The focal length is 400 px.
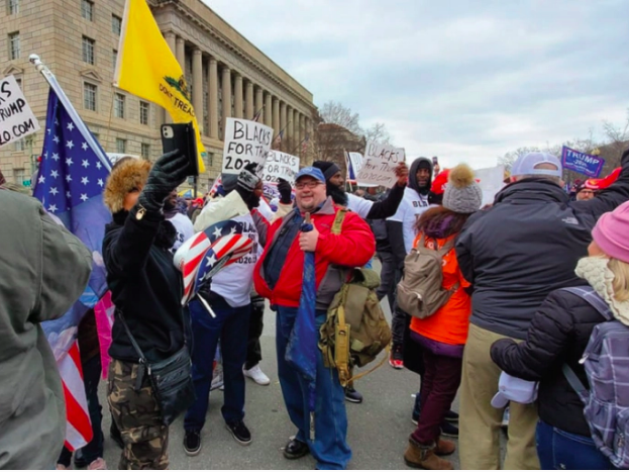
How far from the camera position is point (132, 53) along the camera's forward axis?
2.88 m

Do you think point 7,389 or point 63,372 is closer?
point 7,389

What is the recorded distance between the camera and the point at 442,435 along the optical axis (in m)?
3.24

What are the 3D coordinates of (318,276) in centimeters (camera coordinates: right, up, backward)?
(3, -28, -273)

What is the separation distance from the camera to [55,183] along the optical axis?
2918 millimetres

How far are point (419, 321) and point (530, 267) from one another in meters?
0.99

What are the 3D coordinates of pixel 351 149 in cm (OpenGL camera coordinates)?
(417, 968, -4416)

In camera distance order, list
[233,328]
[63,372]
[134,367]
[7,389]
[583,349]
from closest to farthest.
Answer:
1. [7,389]
2. [583,349]
3. [134,367]
4. [63,372]
5. [233,328]

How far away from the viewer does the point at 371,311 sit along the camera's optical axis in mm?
2639

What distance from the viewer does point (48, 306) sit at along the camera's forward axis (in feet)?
4.27

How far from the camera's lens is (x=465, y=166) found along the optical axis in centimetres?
286

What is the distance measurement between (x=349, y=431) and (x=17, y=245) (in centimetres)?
284

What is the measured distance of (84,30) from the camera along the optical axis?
30.3m

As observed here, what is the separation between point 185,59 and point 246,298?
4643cm

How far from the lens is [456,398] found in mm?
3765

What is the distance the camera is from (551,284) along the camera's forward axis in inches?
81.8

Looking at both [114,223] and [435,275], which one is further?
[435,275]

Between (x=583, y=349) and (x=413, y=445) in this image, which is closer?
(x=583, y=349)

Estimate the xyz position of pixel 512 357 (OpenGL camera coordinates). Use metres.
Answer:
(0.89, -0.55, -1.78)

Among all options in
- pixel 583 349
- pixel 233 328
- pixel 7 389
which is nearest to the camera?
pixel 7 389

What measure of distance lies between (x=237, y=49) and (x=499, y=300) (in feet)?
175

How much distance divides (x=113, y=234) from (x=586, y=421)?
2.24 meters

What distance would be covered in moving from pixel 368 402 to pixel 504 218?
2309mm
